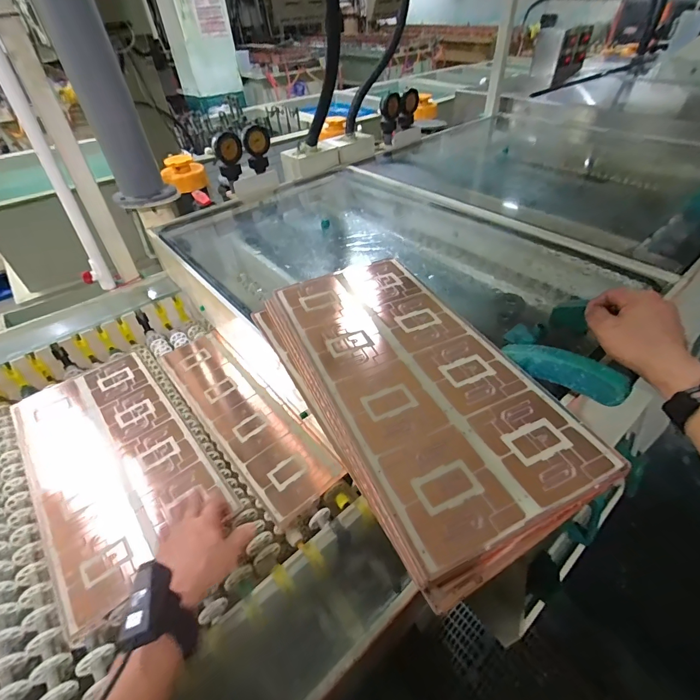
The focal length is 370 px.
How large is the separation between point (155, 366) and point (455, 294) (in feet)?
2.174

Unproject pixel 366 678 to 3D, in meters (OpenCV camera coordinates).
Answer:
(0.047, 0.962, 1.076)

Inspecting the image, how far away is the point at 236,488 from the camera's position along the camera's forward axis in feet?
2.016

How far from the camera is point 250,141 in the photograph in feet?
3.318

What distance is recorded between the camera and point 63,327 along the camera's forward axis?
34.62 inches

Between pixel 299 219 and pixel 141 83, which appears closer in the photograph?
pixel 299 219

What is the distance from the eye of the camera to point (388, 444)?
415mm

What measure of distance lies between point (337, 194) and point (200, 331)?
2.068ft

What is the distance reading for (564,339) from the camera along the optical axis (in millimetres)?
590

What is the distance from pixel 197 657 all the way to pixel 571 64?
8.321ft

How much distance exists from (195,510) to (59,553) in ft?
0.686

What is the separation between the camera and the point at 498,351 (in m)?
0.515

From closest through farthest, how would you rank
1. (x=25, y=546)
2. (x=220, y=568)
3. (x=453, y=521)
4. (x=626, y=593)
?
(x=453, y=521), (x=220, y=568), (x=25, y=546), (x=626, y=593)

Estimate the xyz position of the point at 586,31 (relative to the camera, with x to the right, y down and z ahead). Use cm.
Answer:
(112.0, -150.8, 173.9)

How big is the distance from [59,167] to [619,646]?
79.52 inches

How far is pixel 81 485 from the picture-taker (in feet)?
1.939

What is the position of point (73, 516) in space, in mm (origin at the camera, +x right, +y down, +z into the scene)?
(-420, 252, 558)

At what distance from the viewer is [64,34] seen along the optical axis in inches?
29.05

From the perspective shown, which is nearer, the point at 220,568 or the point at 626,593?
the point at 220,568

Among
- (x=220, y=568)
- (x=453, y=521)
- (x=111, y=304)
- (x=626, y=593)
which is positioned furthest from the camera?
(x=626, y=593)

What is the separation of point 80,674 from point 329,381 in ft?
1.533

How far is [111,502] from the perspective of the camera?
576 mm
